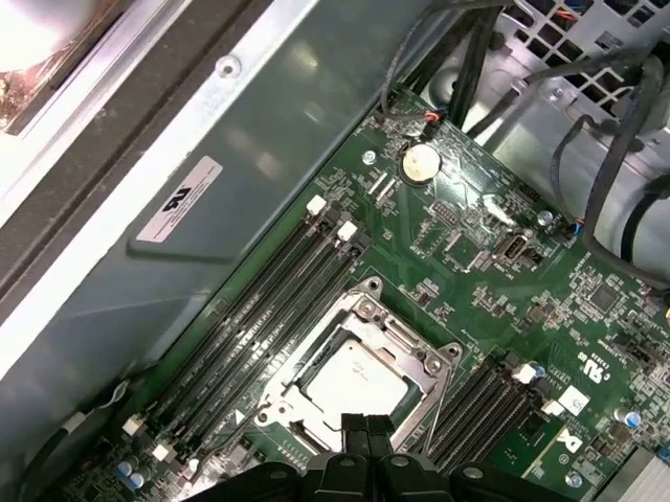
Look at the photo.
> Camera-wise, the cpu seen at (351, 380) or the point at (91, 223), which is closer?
Looks like the point at (91, 223).
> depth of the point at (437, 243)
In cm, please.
Somewhere near 23 centimeters.
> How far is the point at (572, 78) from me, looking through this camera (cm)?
23 centimeters from the camera.
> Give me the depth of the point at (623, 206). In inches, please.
Close to 9 inches.
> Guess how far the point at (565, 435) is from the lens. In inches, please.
The point at (565, 435) sits about 9 inches away.
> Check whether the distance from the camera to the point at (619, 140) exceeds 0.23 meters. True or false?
false
